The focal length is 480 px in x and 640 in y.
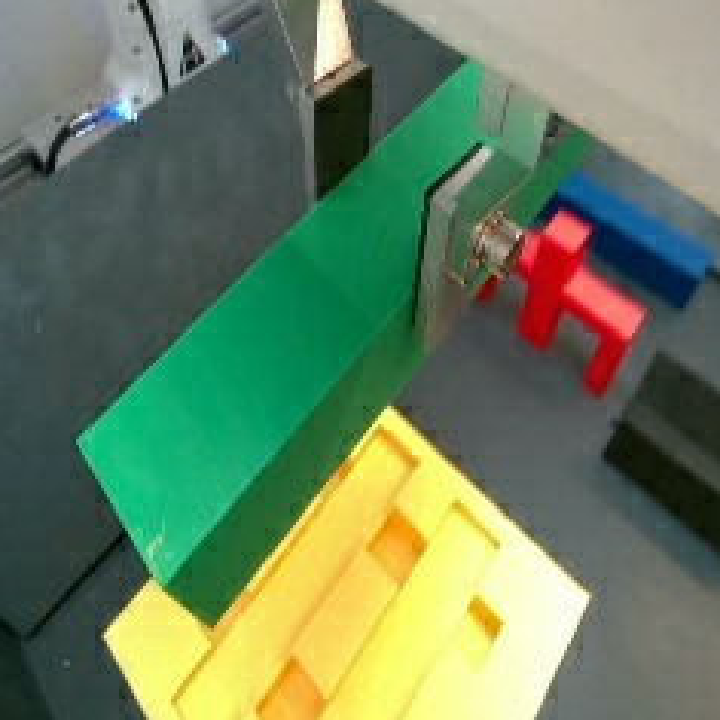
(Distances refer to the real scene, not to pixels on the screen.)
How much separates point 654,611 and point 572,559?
6.2 centimetres

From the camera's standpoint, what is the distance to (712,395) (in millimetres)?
407

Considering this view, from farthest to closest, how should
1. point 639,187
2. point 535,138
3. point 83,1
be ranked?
point 83,1 → point 639,187 → point 535,138

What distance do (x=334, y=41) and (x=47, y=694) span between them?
39.6 cm

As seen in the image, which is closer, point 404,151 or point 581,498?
point 404,151

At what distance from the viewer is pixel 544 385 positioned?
17.97 inches

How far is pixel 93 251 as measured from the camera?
0.38 m

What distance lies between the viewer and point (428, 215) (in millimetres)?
116

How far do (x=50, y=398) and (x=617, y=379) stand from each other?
1.625 feet

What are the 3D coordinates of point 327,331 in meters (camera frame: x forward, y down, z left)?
(0.131, -0.006, 0.009)

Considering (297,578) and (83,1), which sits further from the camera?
(83,1)

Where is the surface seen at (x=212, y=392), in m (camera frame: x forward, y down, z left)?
(0.121, 0.006, 0.038)

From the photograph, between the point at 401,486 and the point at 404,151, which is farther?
the point at 401,486

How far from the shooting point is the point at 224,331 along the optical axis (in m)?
0.13

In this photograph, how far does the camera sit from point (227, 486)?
111 mm

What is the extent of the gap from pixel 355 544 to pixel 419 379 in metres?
0.16

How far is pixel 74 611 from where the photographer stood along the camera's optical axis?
1.219 feet

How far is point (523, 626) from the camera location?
0.31 m

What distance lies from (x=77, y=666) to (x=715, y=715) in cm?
45.6

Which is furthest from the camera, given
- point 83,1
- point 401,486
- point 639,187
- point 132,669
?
point 83,1

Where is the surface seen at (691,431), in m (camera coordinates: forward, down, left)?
(0.417, 0.047, -0.289)

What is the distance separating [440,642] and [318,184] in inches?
9.97

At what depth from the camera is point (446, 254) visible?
117 millimetres
